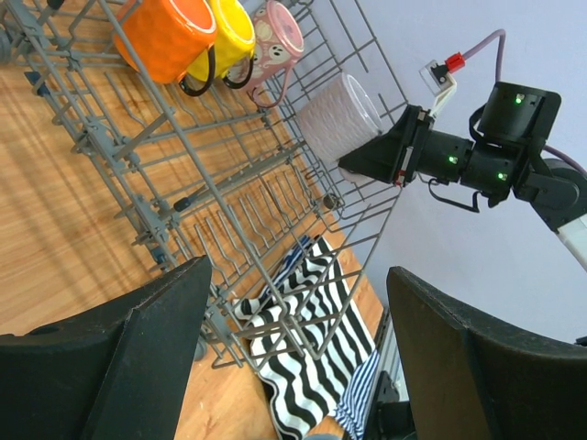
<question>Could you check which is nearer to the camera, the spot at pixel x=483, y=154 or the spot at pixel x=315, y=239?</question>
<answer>the spot at pixel x=483, y=154</answer>
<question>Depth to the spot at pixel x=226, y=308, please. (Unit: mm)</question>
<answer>391 mm</answer>
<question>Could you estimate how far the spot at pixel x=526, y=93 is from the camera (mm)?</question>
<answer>383 mm</answer>
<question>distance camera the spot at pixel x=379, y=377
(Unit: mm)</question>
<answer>688 mm</answer>
